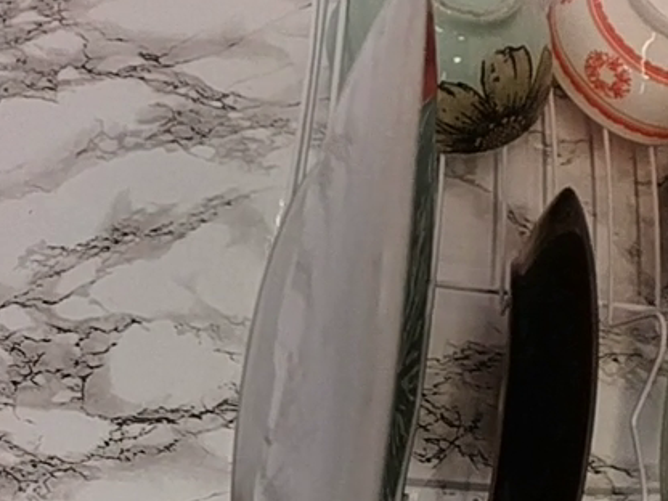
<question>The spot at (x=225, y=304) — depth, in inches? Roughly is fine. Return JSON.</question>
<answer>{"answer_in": 10}</answer>
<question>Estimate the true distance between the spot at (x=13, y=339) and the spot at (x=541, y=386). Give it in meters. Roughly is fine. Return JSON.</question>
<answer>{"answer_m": 0.25}</answer>
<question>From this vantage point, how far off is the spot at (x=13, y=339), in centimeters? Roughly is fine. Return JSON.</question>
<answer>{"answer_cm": 26}</answer>
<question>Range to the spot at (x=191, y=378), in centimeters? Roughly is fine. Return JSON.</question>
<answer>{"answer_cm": 26}</answer>
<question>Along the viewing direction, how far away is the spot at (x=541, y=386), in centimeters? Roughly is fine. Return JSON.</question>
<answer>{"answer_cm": 13}</answer>
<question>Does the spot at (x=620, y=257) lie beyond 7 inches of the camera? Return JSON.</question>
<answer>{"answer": true}</answer>
